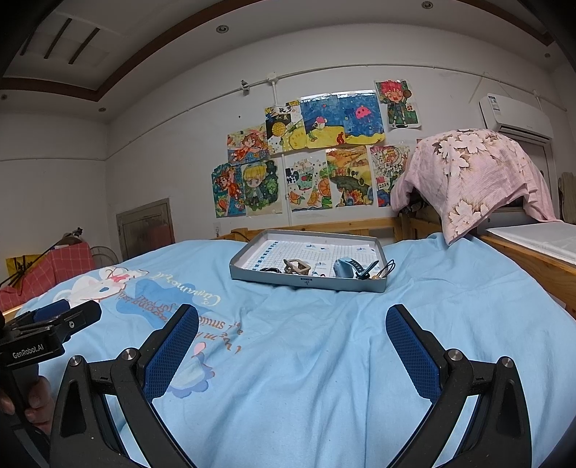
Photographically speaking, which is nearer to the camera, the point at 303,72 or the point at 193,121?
the point at 303,72

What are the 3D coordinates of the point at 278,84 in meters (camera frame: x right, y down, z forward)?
(-0.069, -1.049, 1.311)

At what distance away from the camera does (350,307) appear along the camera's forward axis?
0.36 meters

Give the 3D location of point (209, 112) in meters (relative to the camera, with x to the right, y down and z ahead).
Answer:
(-0.604, -0.942, 1.475)

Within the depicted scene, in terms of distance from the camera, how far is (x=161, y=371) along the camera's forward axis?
0.06 meters

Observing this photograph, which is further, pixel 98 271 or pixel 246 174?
pixel 246 174

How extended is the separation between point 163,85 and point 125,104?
23.73 inches

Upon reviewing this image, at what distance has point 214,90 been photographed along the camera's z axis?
4.723 ft

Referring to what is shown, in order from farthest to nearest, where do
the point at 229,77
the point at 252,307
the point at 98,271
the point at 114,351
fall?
the point at 229,77
the point at 98,271
the point at 252,307
the point at 114,351

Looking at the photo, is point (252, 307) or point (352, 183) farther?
point (352, 183)

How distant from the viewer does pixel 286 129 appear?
4.414 ft

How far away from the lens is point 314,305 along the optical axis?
38.8cm

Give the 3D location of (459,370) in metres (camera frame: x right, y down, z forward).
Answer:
(0.056, 0.044, 0.046)

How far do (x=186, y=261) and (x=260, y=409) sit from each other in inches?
18.45

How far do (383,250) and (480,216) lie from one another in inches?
11.47

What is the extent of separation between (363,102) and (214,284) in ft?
4.42

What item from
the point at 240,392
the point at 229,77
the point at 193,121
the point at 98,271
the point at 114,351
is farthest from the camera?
the point at 193,121

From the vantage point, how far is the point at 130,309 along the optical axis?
32.8cm

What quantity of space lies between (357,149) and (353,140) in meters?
0.06

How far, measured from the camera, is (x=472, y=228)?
0.42 metres

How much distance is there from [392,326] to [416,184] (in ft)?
2.45

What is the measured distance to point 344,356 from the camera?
0.23m

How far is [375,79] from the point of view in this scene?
1.13 metres
